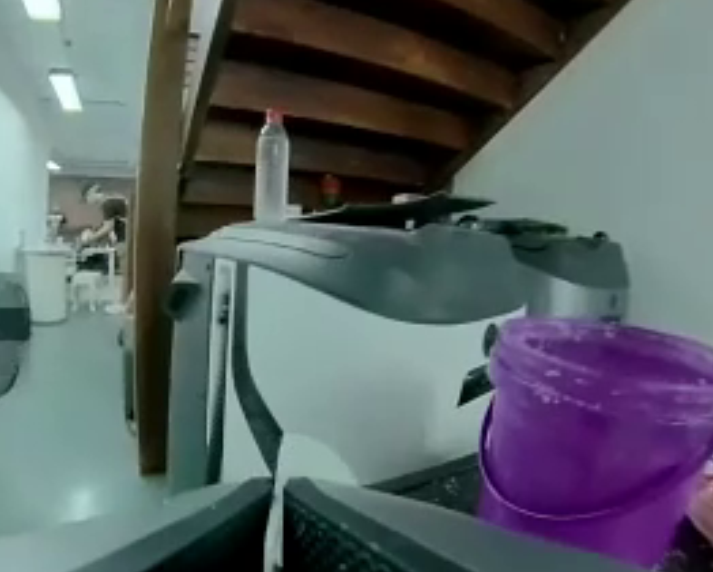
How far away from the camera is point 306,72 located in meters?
1.302

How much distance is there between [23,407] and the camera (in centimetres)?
182.6

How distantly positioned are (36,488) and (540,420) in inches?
72.78

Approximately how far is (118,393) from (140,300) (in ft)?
3.946

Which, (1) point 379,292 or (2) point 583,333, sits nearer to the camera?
(2) point 583,333

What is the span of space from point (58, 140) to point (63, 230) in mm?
986

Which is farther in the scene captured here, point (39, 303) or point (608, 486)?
point (39, 303)

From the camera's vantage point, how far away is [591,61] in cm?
129.0

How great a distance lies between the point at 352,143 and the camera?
66.57 inches

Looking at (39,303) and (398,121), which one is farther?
(39,303)

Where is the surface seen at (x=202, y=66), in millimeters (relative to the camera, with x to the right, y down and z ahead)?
(-430, -642, 1051)

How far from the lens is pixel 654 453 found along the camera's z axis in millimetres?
188

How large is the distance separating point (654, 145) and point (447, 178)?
35.67 inches

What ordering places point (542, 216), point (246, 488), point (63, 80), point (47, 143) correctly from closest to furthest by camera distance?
1. point (246, 488)
2. point (542, 216)
3. point (63, 80)
4. point (47, 143)

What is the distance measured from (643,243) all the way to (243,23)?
1.386 meters

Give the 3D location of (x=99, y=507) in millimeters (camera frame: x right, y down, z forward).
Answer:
(-930, 845, 1241)

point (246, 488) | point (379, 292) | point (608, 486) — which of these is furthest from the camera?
point (379, 292)

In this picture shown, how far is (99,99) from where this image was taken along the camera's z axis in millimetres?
3484

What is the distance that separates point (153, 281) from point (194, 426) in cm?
84.5

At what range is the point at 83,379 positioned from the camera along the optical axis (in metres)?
2.317

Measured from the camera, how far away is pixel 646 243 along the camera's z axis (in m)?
1.235

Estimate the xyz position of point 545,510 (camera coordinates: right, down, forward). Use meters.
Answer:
(0.115, 0.131, 0.223)

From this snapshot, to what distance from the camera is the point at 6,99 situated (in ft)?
8.084
